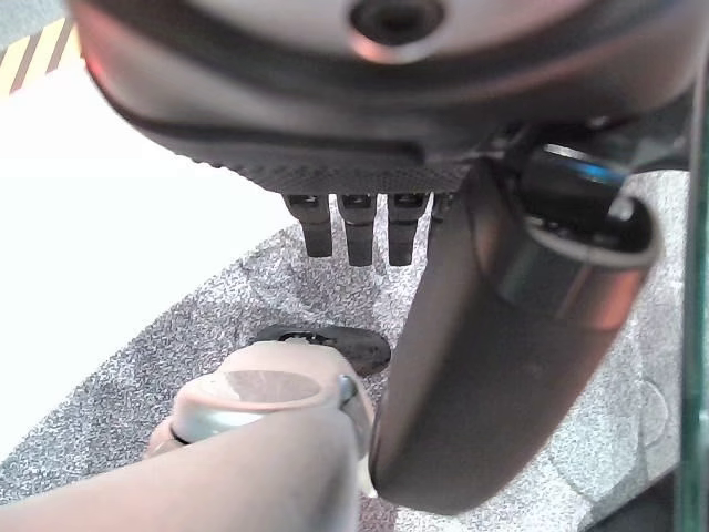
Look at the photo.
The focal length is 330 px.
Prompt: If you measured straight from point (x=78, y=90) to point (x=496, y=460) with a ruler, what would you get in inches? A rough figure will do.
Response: 27 inches.

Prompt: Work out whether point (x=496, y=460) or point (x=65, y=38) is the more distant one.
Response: Point (x=65, y=38).

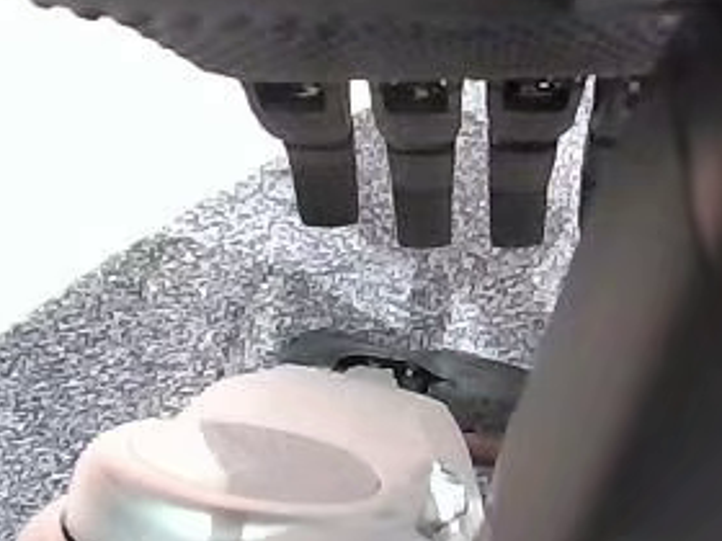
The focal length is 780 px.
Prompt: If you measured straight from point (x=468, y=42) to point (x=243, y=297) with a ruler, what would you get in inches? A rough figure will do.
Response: 17 inches.

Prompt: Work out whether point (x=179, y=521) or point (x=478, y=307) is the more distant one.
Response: Point (x=478, y=307).

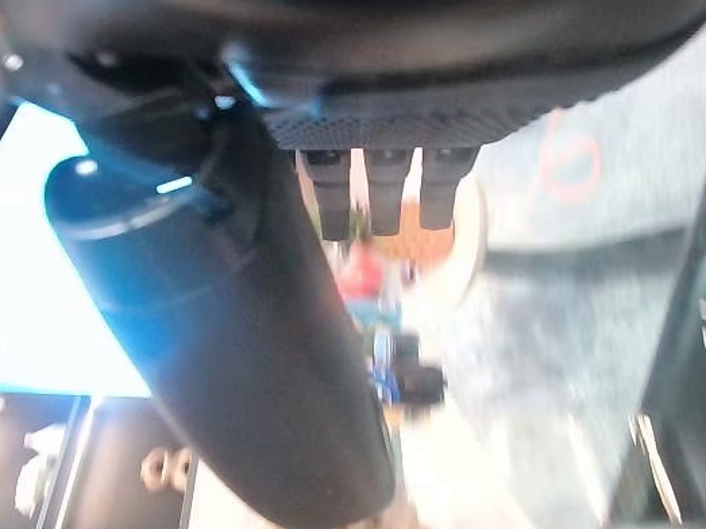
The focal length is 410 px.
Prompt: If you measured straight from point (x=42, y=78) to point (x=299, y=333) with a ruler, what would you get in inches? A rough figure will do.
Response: 2 inches.

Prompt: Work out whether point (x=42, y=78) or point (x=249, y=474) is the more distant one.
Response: Point (x=249, y=474).

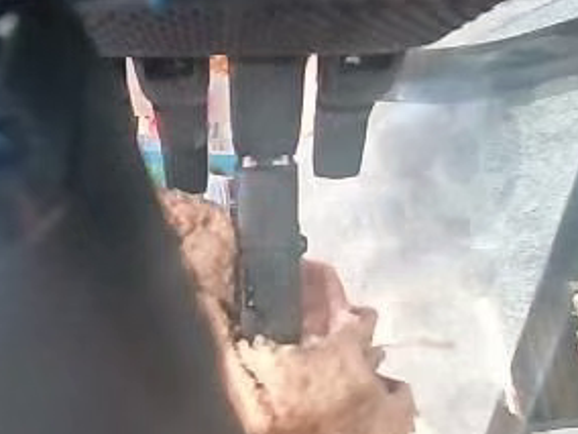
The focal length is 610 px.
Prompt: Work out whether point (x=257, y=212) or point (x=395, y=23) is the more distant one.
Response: Point (x=257, y=212).

